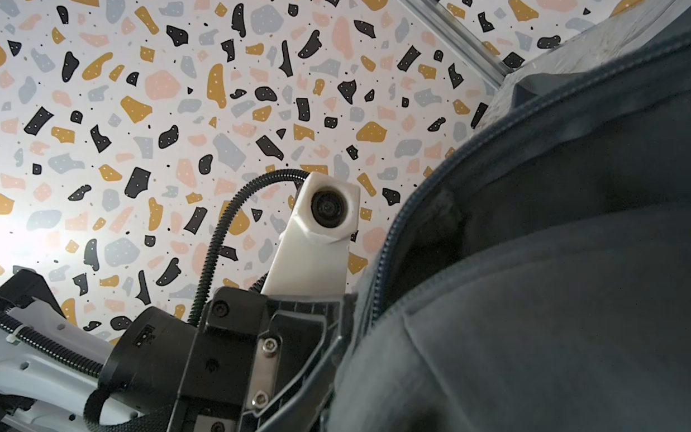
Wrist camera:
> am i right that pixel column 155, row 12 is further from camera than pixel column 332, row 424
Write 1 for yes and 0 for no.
1
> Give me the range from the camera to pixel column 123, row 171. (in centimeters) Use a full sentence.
In this image, the depth of pixel column 123, row 171 is roughly 71.5 centimetres.
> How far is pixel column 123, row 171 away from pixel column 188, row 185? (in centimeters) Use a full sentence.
The straight-line distance between pixel column 123, row 171 and pixel column 188, row 185 is 11.9 centimetres.
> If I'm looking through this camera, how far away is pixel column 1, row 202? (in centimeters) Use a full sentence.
The camera sees pixel column 1, row 202 at a depth of 68.1 centimetres.
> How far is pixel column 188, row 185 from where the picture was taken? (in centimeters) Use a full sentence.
Pixel column 188, row 185 has a depth from the camera of 73.3 centimetres.
